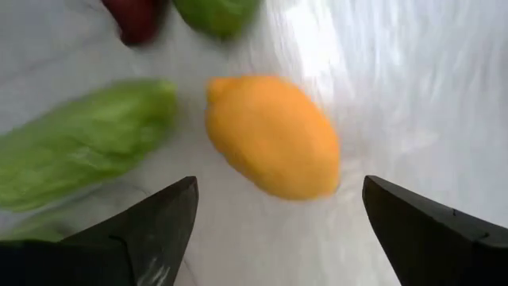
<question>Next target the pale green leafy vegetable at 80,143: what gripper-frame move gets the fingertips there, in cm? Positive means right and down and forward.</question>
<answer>-9.7, -1.2, 2.1</answer>
